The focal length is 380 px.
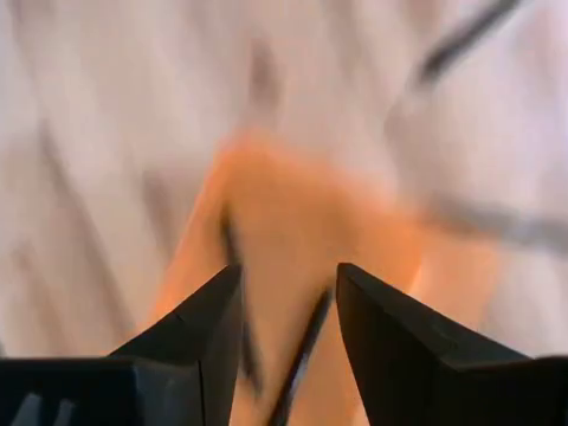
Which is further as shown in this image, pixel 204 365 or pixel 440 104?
pixel 440 104

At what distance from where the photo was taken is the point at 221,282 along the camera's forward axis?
0.09 metres

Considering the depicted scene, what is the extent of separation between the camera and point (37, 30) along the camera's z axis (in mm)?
258

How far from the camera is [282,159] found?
0.29 meters

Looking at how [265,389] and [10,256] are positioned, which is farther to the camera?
[265,389]

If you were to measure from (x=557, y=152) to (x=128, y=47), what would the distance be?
34.8 cm

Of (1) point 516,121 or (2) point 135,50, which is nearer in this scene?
(2) point 135,50

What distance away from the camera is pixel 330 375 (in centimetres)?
30.7

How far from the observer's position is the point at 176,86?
0.903 ft

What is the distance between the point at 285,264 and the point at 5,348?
216 mm

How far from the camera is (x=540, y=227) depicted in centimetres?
32.9

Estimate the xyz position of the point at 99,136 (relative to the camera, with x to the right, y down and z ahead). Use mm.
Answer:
(-134, -55, 268)

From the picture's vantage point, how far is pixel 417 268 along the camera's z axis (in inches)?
12.34

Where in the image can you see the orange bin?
(310, 237)

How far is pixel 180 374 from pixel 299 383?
284mm

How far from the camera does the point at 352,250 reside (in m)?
0.30

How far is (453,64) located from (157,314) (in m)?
0.30

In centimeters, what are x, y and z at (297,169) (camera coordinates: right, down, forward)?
(1.0, -3.3, 29.3)
